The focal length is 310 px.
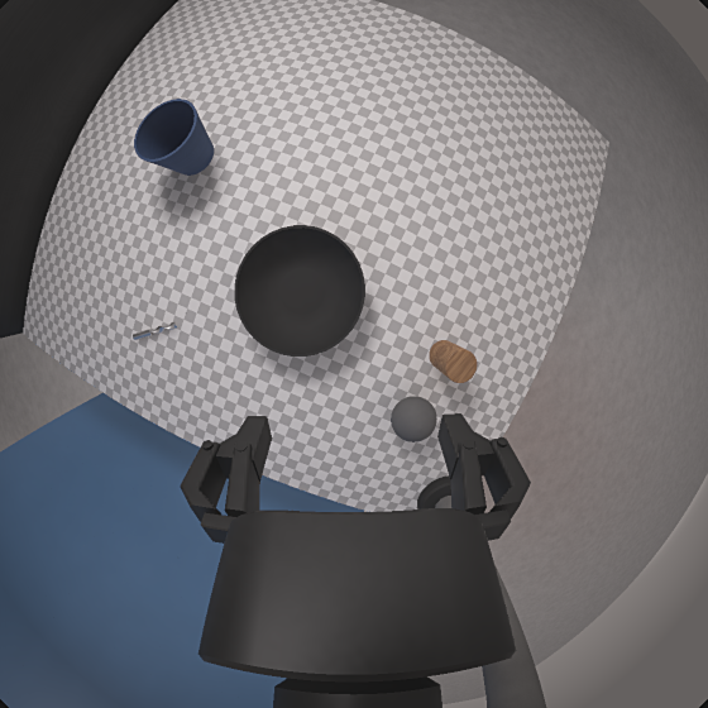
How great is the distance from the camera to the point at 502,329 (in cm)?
37.8

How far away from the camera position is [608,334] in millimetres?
1122

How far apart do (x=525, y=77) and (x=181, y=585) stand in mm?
1008

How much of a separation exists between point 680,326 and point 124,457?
2.720 meters

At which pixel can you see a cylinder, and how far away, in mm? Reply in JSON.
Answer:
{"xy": [453, 360], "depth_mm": 316}

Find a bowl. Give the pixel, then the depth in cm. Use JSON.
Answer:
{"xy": [300, 291], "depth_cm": 34.9}

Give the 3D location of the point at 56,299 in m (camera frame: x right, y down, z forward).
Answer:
(-0.479, -0.089, 0.324)

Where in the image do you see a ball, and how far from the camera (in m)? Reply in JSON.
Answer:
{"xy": [414, 419], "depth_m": 0.338}

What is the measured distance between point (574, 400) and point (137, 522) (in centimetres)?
163.5

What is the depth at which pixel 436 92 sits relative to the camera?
30.4cm

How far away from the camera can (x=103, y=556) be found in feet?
1.015

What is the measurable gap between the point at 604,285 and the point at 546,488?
1.053 metres

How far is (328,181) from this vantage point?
32.7 centimetres

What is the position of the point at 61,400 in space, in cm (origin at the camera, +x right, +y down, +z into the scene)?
(-145.4, 22.9, 102.5)

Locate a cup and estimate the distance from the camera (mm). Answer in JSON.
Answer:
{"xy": [170, 134], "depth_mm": 263}

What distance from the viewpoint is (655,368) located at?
1194 mm

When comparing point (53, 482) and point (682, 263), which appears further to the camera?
point (682, 263)

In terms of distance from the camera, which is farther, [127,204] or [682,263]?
[682,263]

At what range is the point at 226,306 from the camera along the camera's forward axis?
0.351m

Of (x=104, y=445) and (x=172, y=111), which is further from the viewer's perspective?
(x=104, y=445)

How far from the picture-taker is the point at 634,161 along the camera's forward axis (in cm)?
93.6
